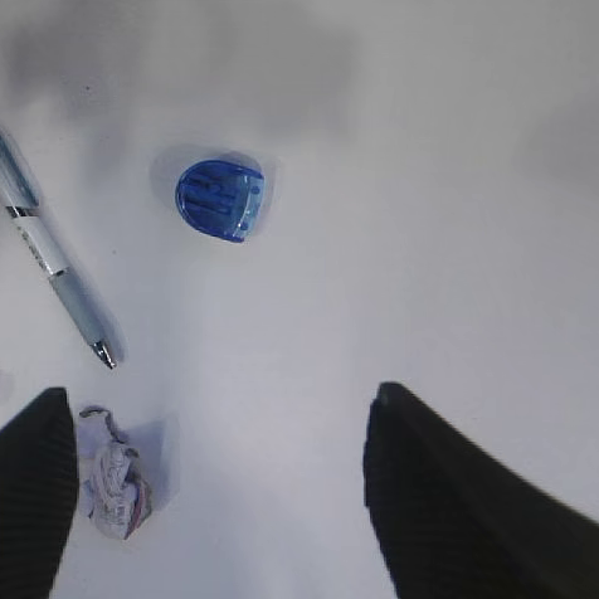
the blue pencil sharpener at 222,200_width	42 millimetres
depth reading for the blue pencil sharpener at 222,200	297 millimetres
